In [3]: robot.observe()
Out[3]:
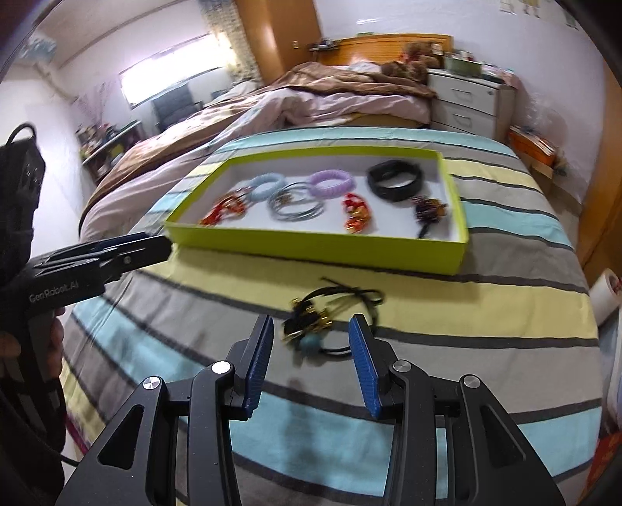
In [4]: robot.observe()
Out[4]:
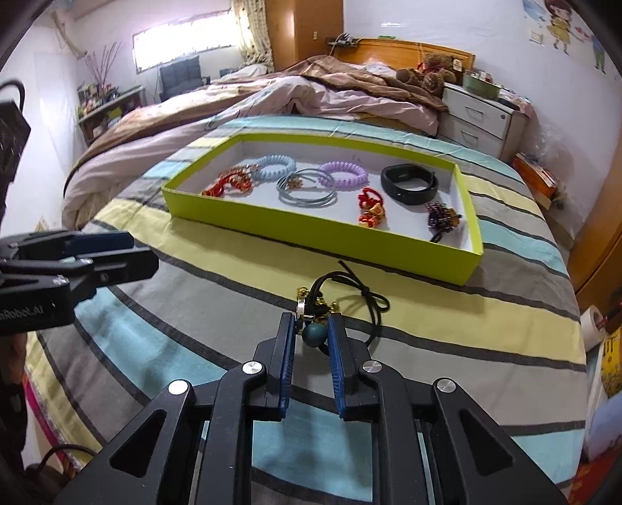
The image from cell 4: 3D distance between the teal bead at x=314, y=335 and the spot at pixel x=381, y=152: 22 cm
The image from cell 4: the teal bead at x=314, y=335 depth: 12 cm
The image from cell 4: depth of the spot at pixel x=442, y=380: 7 cm
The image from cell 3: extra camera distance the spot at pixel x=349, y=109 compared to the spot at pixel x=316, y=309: 68 cm
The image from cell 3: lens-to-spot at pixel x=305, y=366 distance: 14 cm
